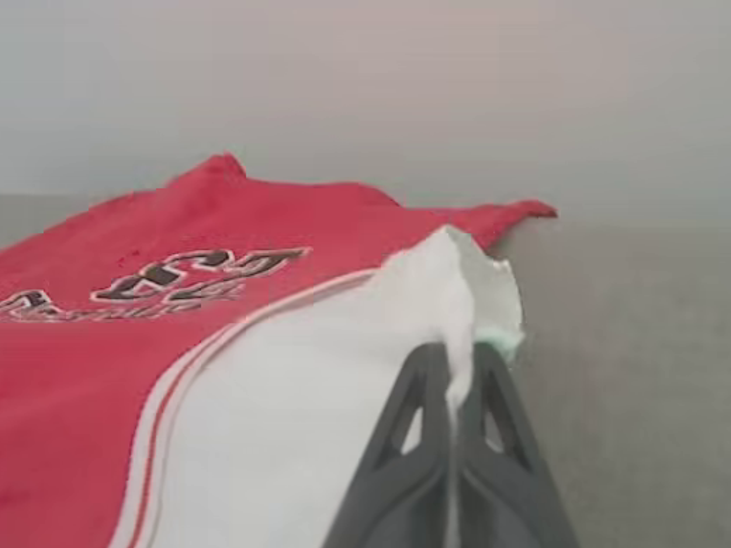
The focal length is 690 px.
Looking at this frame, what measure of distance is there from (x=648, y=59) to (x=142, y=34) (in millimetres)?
412

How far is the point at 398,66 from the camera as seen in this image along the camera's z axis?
52.8 cm

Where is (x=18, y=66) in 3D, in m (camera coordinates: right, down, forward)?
(-0.328, -0.198, 0.706)

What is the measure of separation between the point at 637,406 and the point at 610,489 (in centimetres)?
4.1

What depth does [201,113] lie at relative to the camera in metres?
0.648

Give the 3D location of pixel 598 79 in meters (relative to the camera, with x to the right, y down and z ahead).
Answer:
(0.160, -0.135, 0.466)

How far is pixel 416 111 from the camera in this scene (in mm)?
547

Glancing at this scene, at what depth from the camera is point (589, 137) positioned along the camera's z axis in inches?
19.60

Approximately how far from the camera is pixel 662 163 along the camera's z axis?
0.486m

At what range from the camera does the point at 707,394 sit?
270mm

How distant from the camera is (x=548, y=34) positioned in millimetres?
461

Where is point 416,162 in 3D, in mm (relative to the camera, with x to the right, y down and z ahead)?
(44, -94, 580)

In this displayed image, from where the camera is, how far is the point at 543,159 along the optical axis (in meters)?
0.526

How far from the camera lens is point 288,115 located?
60.6 cm

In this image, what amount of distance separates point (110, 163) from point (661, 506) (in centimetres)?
66.1

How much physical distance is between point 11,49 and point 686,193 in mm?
619
